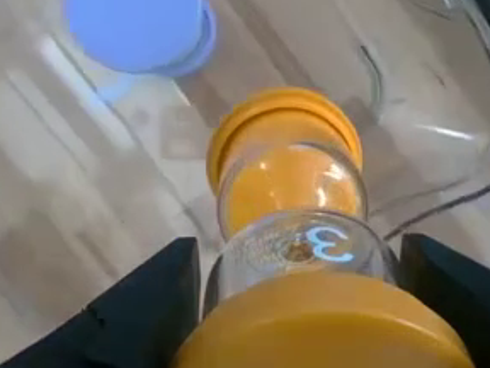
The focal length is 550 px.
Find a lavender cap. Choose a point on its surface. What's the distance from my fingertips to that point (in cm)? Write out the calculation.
Where the fingertips would meet: at (311, 255), depth ≈ 10.9 cm
Lavender cap: at (133, 0), depth ≈ 17.1 cm
Forward = object depth - fingertip depth = 17.1 - 10.9 = 6.2 cm
Right of the fingertips ≈ -4.9 cm
Down from the fingertips ≈ -6.8 cm
Straight-line distance = √(forward² + right² + down²) = √(6.2² + (-4.9)² + (-6.8)²) = 10.4 cm
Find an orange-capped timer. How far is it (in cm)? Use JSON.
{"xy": [288, 171], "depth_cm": 12.3}
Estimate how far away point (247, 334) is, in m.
0.060
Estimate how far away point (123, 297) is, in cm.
7.7
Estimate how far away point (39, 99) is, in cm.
27.7
